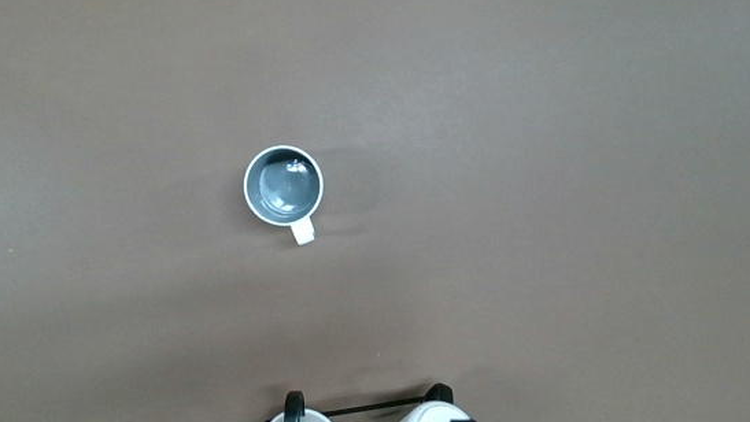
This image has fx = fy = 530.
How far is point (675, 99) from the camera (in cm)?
63.0
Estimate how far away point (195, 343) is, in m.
0.672
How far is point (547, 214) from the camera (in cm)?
64.7
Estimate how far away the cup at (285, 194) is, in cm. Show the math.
True size ≈ 8.8 cm
Opposite edges: (268, 221), (310, 158)
Size in the image = √((310 - 268)² + (221 - 158)²) = 76 px
Depth = focal length × true size / size in the image = 530 × 8.8 / 76 = 61.4 cm
